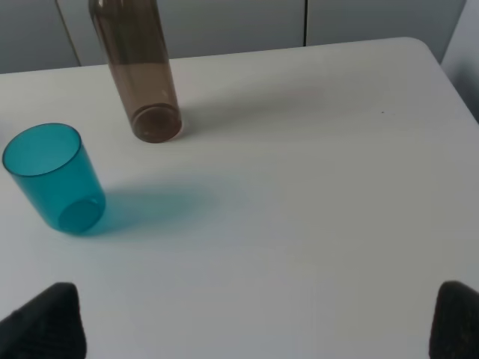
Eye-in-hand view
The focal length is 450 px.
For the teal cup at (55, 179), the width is 63 millimeters.
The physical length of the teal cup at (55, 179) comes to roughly 108 millimeters.
